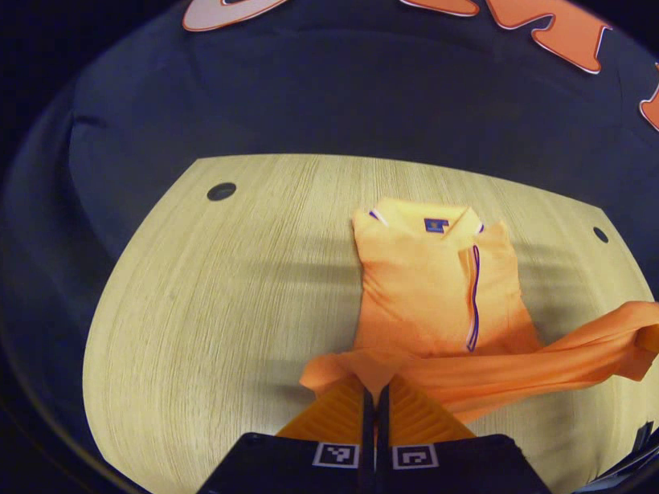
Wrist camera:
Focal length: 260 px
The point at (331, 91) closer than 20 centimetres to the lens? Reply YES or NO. NO
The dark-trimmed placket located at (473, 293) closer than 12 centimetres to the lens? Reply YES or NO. NO
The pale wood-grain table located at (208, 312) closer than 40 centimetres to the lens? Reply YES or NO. YES
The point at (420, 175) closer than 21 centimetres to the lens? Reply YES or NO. NO
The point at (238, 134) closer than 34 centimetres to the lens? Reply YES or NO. NO
